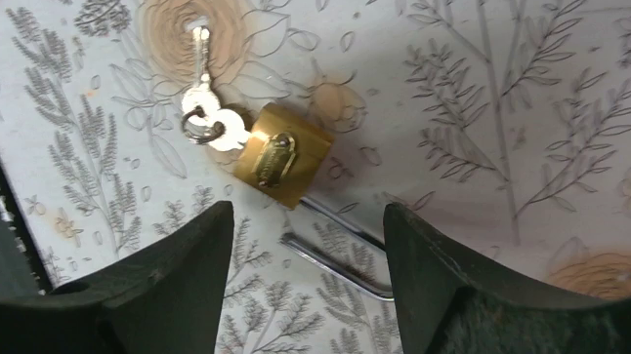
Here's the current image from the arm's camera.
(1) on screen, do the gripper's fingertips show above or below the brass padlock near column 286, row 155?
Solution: below
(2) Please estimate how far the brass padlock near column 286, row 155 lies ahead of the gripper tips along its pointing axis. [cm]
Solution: 1.0 cm
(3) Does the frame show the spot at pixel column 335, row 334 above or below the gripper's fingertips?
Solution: below
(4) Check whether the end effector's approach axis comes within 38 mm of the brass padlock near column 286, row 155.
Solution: yes
